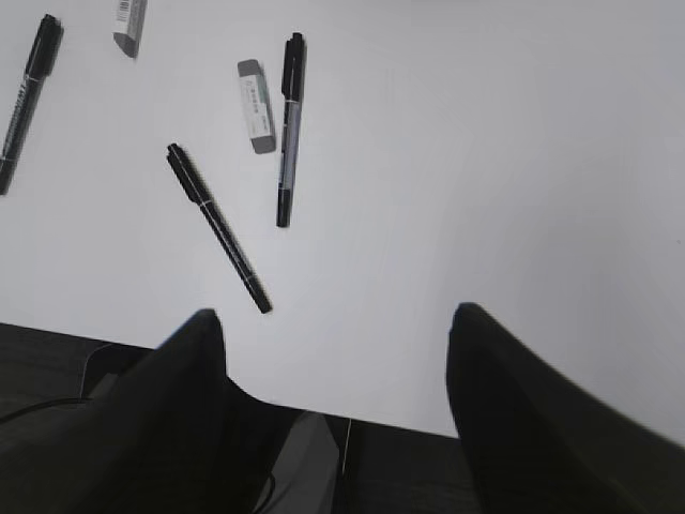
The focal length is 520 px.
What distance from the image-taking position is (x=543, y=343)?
0.366 meters

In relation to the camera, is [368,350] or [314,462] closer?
[368,350]

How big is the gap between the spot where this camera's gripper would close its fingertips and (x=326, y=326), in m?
0.261

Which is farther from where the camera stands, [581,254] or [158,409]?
[581,254]

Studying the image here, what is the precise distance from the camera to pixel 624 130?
363 mm

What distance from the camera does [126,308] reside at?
0.391 meters

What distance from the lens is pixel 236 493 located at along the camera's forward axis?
2.171ft

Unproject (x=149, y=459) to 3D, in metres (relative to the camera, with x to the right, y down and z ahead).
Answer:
(-0.028, 0.032, 0.076)

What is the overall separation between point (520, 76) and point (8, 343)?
1284 millimetres

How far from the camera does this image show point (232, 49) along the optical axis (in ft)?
1.264

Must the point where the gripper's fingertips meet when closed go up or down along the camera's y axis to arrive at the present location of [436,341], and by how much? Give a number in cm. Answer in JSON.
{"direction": "down", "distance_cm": 4.8}

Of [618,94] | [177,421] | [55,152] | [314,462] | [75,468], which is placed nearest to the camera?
[75,468]

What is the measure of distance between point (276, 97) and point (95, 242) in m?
0.171

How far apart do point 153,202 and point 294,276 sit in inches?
4.65

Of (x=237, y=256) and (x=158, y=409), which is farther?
(x=237, y=256)

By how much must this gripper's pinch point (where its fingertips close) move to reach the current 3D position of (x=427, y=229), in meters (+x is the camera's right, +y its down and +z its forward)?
(0.060, -0.031, 0.251)

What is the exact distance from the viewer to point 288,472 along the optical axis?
78.7 centimetres

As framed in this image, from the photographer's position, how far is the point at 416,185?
37.3 centimetres

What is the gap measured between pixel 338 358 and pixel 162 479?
0.302 meters

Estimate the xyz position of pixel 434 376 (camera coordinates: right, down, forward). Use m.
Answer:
(0.063, 0.099, 0.372)

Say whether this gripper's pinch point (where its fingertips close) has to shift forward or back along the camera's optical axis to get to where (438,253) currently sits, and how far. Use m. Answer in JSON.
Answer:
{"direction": "forward", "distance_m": 0.251}

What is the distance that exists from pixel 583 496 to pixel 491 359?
3.4 cm

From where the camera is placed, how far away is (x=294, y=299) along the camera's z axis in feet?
1.248

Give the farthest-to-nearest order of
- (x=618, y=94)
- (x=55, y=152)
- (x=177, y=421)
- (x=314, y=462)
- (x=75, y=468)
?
(x=314, y=462), (x=55, y=152), (x=618, y=94), (x=177, y=421), (x=75, y=468)

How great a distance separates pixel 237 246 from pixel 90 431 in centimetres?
30.8

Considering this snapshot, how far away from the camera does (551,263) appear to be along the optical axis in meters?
0.365

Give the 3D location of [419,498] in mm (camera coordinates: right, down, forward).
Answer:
(150, 527, 1067)
